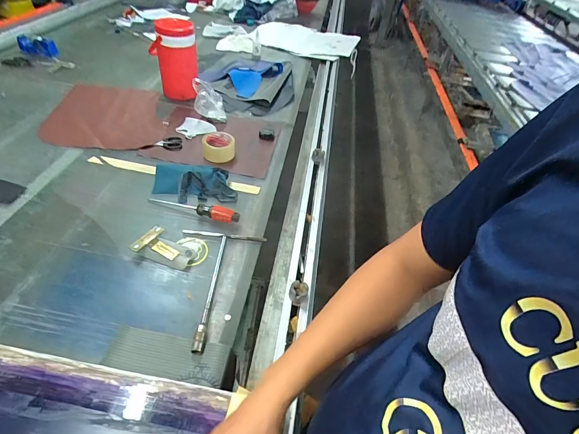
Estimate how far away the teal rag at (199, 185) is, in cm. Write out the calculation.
Opposite edges: (153, 187), (237, 194)
True size across the view ≈ 23.0 cm
Size in the image = √((237 - 153)² + (194 - 187)²) = 84 px
Focal length ≈ 330 px
Depth = focal length · true size / size in the image = 330 · 23.0 / 84 = 90.4 cm
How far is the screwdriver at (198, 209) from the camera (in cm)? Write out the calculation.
Opposite edges: (149, 200), (240, 214)
True size across the view ≈ 22.9 cm
Size in the image = √((240 - 149)² + (214 - 200)²) = 92 px
Depth = focal length · true size / size in the image = 330 · 22.9 / 92 = 82.1 cm
